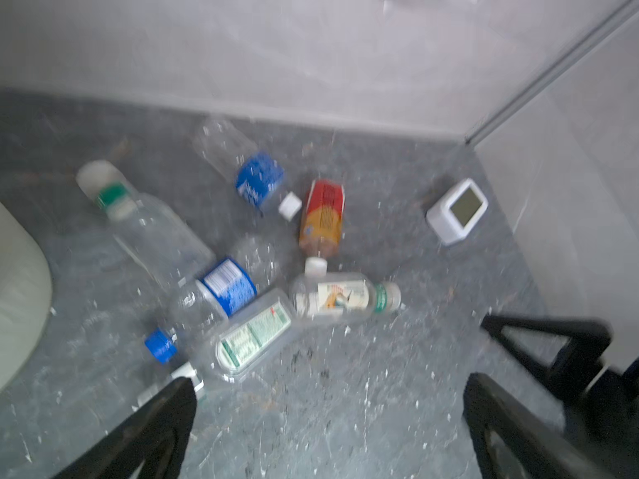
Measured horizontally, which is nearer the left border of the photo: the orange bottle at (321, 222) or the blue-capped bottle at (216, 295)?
The blue-capped bottle.
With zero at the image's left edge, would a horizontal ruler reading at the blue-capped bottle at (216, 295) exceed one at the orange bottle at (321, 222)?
No.
